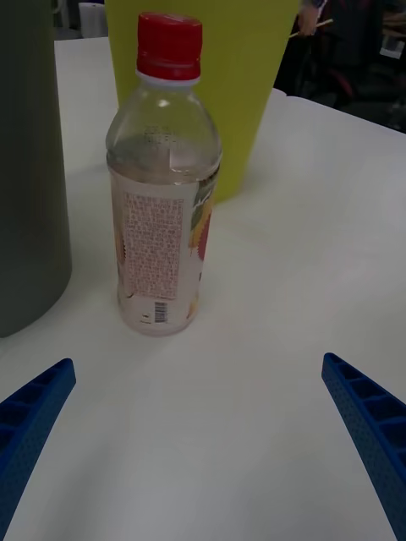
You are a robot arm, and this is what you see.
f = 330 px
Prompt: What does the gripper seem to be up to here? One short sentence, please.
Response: It seems to be approaching a bottle on a white table, perhaps to pick it up.

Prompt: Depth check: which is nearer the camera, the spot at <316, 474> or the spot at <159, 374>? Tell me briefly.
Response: Closer: the spot at <316, 474>

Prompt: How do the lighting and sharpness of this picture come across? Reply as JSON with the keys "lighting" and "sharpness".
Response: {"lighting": "soft and somewhat dim", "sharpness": "slightly soft, with a blurry background"}

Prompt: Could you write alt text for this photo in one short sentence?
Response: A clear bottle with a red cap stands on a white table between two blue gripper fingers, with yellow-green and dark grey objects behind it.

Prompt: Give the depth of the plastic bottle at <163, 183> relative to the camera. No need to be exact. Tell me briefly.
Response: Looks like 177 mm.

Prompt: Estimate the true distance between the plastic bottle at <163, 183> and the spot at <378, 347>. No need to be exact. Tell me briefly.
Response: About 236 mm apart.

